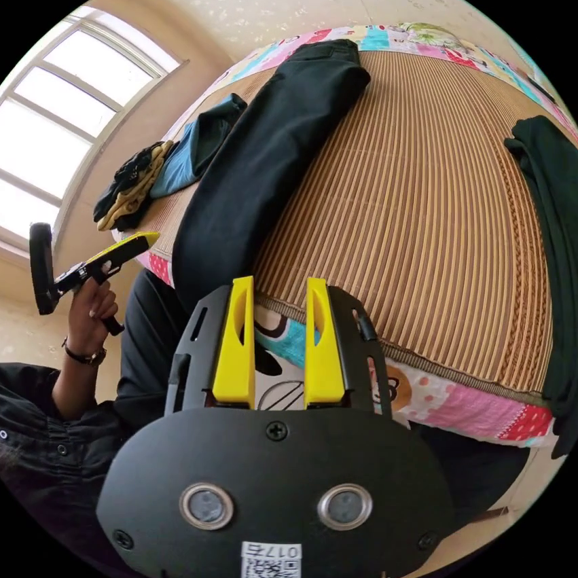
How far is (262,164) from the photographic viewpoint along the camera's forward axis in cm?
21.6

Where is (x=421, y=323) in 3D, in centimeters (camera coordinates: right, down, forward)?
(11.4, 3.0, 14.0)

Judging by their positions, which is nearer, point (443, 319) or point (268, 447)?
point (268, 447)

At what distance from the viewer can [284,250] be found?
0.673ft

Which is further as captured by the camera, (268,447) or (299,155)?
(299,155)

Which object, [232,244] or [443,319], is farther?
[232,244]

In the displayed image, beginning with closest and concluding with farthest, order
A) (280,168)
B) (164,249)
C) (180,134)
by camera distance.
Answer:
(280,168)
(164,249)
(180,134)

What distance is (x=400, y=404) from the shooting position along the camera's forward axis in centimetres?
14.5

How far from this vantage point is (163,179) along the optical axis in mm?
387

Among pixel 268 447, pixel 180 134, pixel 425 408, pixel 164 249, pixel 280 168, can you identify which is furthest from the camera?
pixel 180 134

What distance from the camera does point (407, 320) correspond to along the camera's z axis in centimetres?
14.5

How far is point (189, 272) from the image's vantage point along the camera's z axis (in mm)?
231

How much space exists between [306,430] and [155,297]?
429 mm

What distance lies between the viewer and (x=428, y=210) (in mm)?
156

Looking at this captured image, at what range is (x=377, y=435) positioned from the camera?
0.044 meters

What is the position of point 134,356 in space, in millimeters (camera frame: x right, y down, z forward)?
(-296, 133, 276)

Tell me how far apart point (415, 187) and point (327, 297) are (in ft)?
0.585

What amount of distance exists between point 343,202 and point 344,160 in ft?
0.227

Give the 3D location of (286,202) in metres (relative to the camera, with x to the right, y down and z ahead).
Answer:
(-0.002, -0.106, 0.216)

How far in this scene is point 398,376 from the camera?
0.142 m

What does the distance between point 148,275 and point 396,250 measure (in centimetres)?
48.6

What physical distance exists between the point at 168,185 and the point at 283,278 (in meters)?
0.419

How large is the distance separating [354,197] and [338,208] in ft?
0.075
